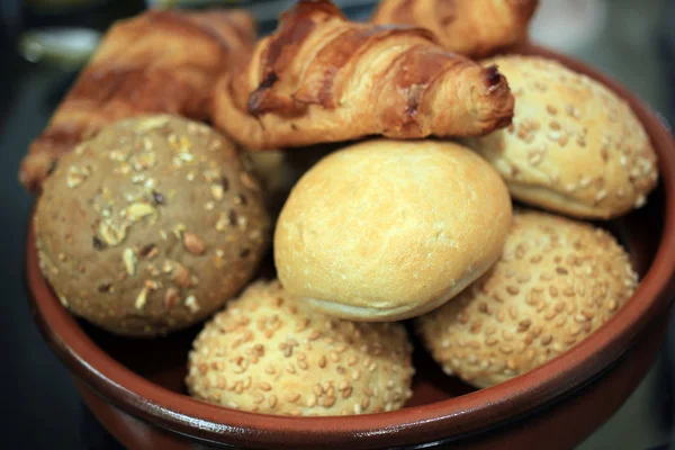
Determine the physical width of the seeded bun at pixel (150,226). [inches] -> 3.3 in
Which is closest to the camera between the baked croissant at pixel (143,78) and the seeded bun at pixel (150,226)? -> the seeded bun
